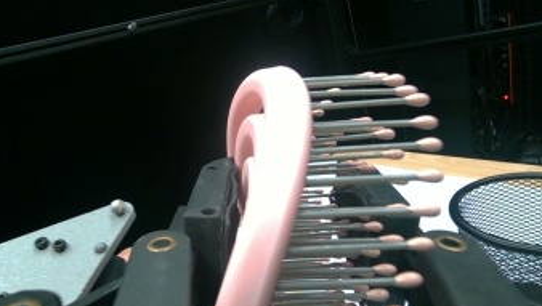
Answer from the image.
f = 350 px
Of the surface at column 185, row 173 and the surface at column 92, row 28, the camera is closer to the surface at column 92, row 28.
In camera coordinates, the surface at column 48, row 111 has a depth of 39 inches.
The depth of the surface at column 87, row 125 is 41 inches.
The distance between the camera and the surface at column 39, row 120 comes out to 38 inches.
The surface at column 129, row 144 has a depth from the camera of 44 inches.
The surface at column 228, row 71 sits 51 inches from the camera.
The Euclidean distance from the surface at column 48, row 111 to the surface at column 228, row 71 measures 24 inches.
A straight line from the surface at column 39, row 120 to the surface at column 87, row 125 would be 5 inches long.
